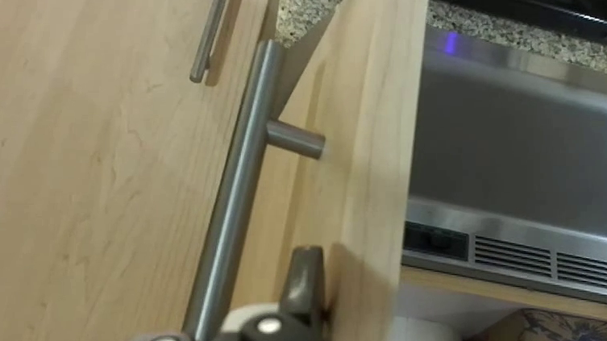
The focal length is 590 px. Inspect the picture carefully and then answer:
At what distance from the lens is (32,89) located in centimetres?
57.7

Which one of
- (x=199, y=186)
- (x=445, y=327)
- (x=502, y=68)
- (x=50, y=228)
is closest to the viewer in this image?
(x=502, y=68)

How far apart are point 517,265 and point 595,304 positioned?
99 mm

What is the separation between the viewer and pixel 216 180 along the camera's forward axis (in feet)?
1.854

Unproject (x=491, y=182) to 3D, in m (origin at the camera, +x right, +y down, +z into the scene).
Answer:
(0.182, 0.011, 0.557)

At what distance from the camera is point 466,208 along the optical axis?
58.1 centimetres

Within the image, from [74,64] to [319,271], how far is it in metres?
0.518

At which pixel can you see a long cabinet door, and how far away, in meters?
(43, 186), 0.538 meters

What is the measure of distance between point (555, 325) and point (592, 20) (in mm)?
709

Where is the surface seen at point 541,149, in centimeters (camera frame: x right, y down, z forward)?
(21.9, -2.0, 52.6)

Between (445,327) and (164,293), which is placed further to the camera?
(445,327)

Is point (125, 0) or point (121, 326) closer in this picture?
point (121, 326)

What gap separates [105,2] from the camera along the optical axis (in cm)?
63.5

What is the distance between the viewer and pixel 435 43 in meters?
0.490

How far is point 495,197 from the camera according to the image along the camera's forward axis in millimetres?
568

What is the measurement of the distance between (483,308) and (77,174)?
411 millimetres

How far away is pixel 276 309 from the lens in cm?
12.2

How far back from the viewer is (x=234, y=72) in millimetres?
621
